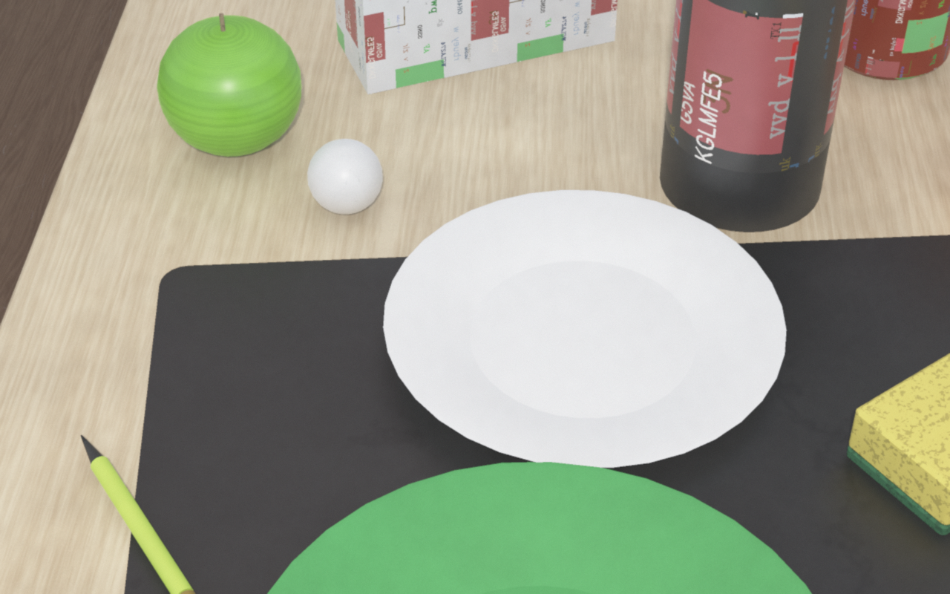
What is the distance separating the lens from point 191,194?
90.8 cm

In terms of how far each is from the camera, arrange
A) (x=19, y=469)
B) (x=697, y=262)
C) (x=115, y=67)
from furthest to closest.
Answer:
(x=115, y=67), (x=697, y=262), (x=19, y=469)

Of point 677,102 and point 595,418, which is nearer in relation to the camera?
point 595,418

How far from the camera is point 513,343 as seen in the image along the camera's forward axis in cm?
81.6

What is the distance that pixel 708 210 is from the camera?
88.3cm

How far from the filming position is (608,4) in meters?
0.995

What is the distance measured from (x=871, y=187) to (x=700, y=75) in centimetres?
13.9

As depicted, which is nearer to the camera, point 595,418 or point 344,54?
point 595,418

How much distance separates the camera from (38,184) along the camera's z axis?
1.953m

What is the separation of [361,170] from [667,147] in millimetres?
163

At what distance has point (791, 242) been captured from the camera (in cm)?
87.7

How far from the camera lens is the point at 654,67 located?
996 millimetres

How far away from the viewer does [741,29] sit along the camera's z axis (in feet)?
2.636

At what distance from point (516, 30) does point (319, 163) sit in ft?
0.575

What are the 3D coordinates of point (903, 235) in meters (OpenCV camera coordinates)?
(0.226, -0.032, 0.884)

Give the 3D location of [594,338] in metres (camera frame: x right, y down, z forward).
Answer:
(0.058, 0.020, 0.818)

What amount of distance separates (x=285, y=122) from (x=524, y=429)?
0.248m
